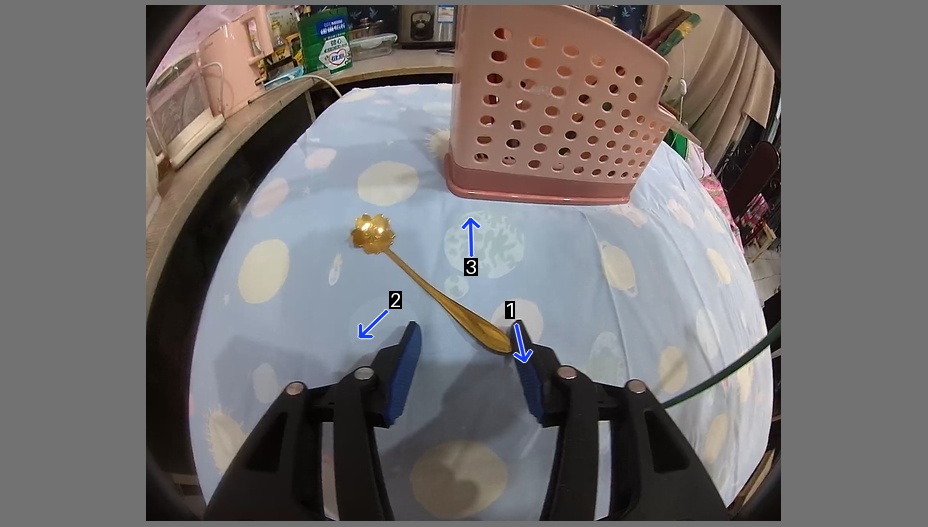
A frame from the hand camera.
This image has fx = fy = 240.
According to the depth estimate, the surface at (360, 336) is 11.7 centimeters from the camera.
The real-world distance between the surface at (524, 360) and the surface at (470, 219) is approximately 10.1 centimeters.
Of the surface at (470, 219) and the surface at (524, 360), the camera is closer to the surface at (524, 360).
